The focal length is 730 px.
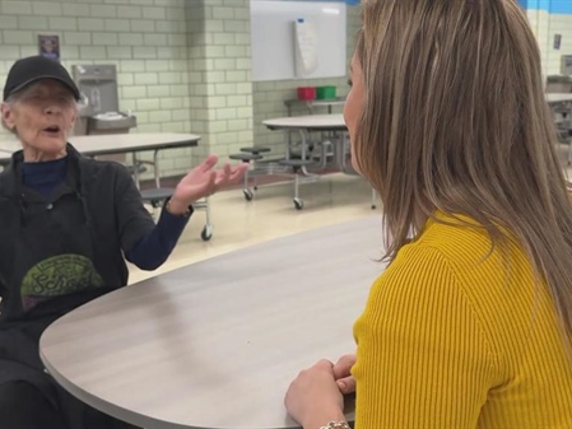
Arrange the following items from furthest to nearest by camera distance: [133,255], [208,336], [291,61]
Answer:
[291,61]
[133,255]
[208,336]

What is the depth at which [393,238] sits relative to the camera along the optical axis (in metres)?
0.95

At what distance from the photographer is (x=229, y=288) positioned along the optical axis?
5.18ft

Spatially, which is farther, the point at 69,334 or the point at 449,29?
the point at 69,334

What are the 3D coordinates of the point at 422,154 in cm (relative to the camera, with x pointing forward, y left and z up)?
(83, -15, 7)

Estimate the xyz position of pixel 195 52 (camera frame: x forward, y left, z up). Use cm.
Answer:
(854, 106, 190)

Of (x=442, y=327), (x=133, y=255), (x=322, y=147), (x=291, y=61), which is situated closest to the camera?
(x=442, y=327)

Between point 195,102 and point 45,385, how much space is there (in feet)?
24.1

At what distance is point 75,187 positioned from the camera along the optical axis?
186 centimetres

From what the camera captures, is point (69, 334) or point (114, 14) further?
point (114, 14)

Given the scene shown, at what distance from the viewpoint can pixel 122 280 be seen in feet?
6.19

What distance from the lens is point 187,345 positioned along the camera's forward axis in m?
1.27

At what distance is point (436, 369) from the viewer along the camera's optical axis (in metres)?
0.75

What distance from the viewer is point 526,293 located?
0.79m

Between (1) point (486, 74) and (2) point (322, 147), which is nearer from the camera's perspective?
(1) point (486, 74)

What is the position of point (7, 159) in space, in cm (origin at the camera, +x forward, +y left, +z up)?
(463, 179, 35)

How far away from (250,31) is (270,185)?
6.97 ft

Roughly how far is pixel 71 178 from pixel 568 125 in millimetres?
8570

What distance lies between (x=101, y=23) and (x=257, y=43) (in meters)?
2.12

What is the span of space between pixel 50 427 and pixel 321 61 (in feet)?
28.6

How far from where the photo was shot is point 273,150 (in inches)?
381

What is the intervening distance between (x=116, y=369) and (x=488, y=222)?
66 cm

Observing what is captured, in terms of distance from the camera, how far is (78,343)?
130 centimetres
